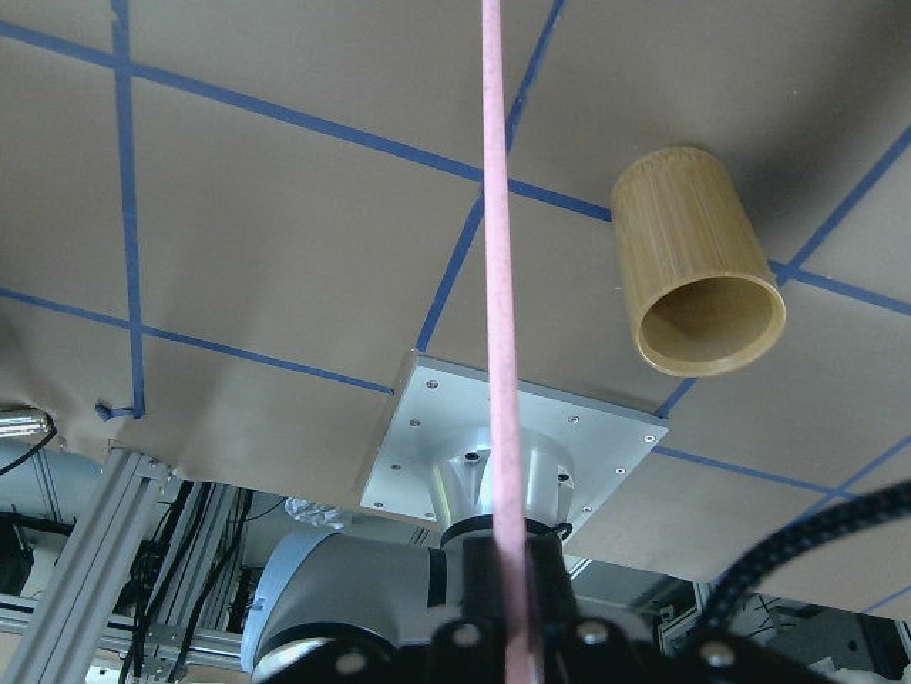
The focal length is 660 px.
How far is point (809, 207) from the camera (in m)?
0.457
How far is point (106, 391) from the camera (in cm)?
64.4
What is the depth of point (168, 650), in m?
1.141
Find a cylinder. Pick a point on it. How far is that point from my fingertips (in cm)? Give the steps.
Where the fingertips would meet: at (508, 585), depth ≈ 16.0 cm
Cylinder: at (703, 299), depth ≈ 43.3 cm
Ahead = object depth - fingertip depth = 43.3 - 16.0 = 27.3 cm
Right of the fingertips ≈ 14.7 cm
Down from the fingertips ≈ -8.5 cm
Distance = √(ahead² + right² + down²) = √(27.3² + 14.7² + (-8.5)²) = 32.2 cm
